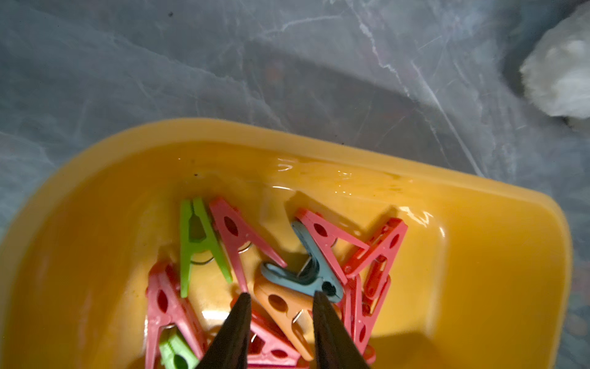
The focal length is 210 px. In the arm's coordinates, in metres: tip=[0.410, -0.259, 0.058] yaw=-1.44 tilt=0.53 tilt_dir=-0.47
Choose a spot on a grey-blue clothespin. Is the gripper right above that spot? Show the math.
Grey-blue clothespin: pixel (316, 277)
Spot straight below the gripper: (271, 275)
Offset right in the picture ≈ 0.027 m
Offset up in the picture ≈ -0.004 m
Picture right, in the arm's axes = (cos(yaw), sin(yaw)) = (cos(-1.44), sin(-1.44)) = (0.130, -0.991)
Picture up, in the arm's axes = (-sin(yaw), cos(yaw)) = (0.991, 0.130)
Move = offset right × picture right + offset up × picture up = 0.027 × (0.130, -0.991) + (-0.004) × (0.991, 0.130) = (0.000, -0.027) m
Target = tip + move = (0.410, -0.259) + (0.000, -0.027) = (0.410, -0.286) m
Length of the move = √(0.000² + (-0.027)²) = 0.027 m
Lined up (within 0.02 m)? 0.027 ≥ 0.02, so no
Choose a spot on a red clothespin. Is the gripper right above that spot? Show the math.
Red clothespin: pixel (171, 310)
Spot straight below the gripper: (271, 275)
Offset right in the picture ≈ -0.053 m
Offset up in the picture ≈ -0.011 m
Picture right, in the arm's axes = (cos(yaw), sin(yaw)) = (cos(-1.44), sin(-1.44)) = (0.130, -0.991)
Picture up, in the arm's axes = (-sin(yaw), cos(yaw)) = (0.991, 0.130)
Move = offset right × picture right + offset up × picture up = -0.053 × (0.130, -0.991) + (-0.011) × (0.991, 0.130) = (-0.018, 0.051) m
Target = tip + move = (0.410, -0.259) + (-0.018, 0.051) = (0.392, -0.208) m
Length of the move = √((-0.018)² + 0.051²) = 0.054 m
Lined up (within 0.02 m)? 0.054 ≥ 0.02, so no
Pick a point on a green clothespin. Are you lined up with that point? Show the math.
Green clothespin: pixel (197, 233)
Spot straight below the gripper: (271, 275)
Offset right in the picture ≈ -0.040 m
Offset up in the picture ≈ 0.024 m
Picture right, in the arm's axes = (cos(yaw), sin(yaw)) = (cos(-1.44), sin(-1.44)) = (0.130, -0.991)
Picture up, in the arm's axes = (-sin(yaw), cos(yaw)) = (0.991, 0.130)
Move = offset right × picture right + offset up × picture up = -0.040 × (0.130, -0.991) + 0.024 × (0.991, 0.130) = (0.019, 0.043) m
Target = tip + move = (0.410, -0.259) + (0.019, 0.043) = (0.429, -0.216) m
Length of the move = √(0.019² + 0.043²) = 0.047 m
Lined up (within 0.02 m)? 0.047 ≥ 0.02, so no
